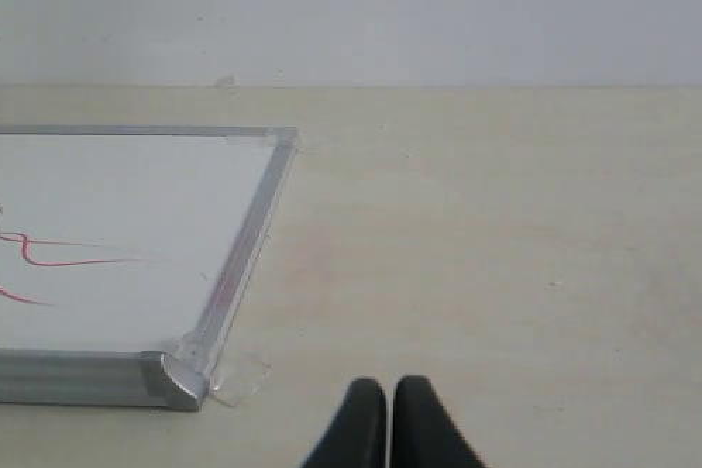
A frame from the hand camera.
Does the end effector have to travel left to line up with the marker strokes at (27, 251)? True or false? True
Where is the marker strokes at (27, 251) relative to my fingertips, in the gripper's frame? Left 22.2 centimeters, down 8.4 centimeters, forward 30.3 centimeters
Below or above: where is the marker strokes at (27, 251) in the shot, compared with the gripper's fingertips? Above
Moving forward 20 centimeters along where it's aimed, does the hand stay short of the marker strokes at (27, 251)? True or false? True
